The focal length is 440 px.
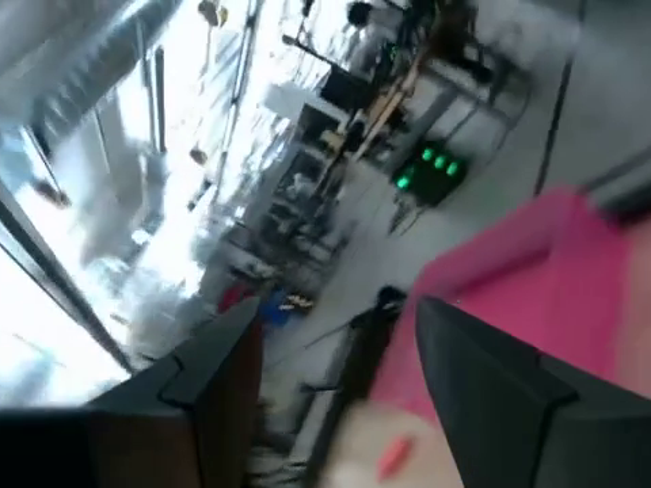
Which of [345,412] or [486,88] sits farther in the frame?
[486,88]

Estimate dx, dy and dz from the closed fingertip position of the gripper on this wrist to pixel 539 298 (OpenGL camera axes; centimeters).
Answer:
(20.0, -3.5, -32.6)

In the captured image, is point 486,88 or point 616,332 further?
point 486,88

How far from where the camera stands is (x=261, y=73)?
434.7cm

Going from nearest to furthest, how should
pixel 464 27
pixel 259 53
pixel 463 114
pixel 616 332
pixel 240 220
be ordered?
1. pixel 616 332
2. pixel 464 27
3. pixel 463 114
4. pixel 259 53
5. pixel 240 220

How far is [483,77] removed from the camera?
3.146 m

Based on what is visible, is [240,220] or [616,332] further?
[240,220]

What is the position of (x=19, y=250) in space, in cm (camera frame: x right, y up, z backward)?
(-179.6, -3.6, -248.3)

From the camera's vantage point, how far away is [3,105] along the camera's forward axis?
233.8 centimetres

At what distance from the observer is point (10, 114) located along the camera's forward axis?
2.405 m

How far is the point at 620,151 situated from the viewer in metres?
2.028

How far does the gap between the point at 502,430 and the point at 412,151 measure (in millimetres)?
3709

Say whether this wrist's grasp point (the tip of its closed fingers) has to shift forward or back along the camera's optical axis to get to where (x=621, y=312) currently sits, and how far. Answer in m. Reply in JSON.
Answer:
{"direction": "forward", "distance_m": 0.227}

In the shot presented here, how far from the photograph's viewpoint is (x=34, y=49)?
7.760ft

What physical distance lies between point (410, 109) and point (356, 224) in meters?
2.426

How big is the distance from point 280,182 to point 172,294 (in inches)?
71.03

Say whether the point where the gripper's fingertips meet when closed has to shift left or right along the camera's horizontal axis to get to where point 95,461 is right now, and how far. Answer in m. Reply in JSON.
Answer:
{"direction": "left", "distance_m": 0.024}

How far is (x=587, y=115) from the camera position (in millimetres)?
2440

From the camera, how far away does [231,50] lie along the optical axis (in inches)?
160.38

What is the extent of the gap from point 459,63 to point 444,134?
76.7 centimetres

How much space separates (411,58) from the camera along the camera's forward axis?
3079 mm

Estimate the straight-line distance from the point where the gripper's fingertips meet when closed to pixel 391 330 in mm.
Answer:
665

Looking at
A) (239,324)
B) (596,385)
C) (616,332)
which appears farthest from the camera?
(616,332)

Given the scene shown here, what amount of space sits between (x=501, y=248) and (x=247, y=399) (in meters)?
0.477

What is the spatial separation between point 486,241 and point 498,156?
304.2 centimetres

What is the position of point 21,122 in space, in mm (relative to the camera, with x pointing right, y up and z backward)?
(-1809, 721, -2504)

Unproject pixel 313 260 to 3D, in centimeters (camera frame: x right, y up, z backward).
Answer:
(-15.9, -21.7, -575.0)
